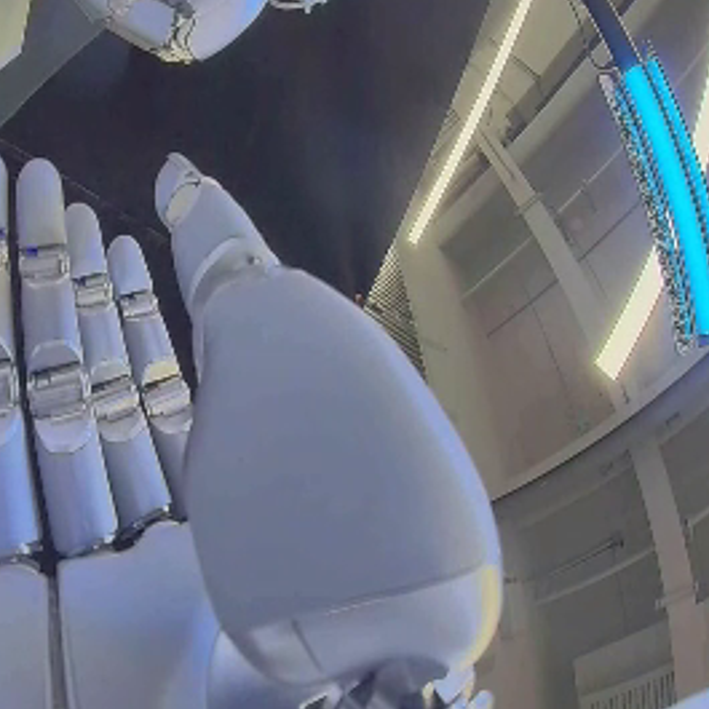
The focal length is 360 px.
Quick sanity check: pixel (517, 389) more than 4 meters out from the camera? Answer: nope
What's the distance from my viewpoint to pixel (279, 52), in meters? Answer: 0.745
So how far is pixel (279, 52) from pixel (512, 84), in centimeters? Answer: 261.8
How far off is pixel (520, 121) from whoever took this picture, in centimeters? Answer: 256.1
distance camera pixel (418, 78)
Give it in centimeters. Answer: 96.7
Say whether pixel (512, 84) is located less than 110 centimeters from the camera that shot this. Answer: nope
